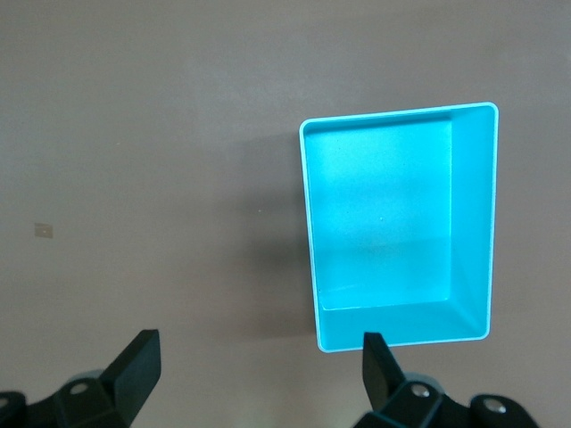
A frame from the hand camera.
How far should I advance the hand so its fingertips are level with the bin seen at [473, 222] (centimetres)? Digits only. 31.7
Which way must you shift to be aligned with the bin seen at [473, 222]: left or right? right
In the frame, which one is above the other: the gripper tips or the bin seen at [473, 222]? the bin seen at [473, 222]
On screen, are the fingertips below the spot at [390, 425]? no
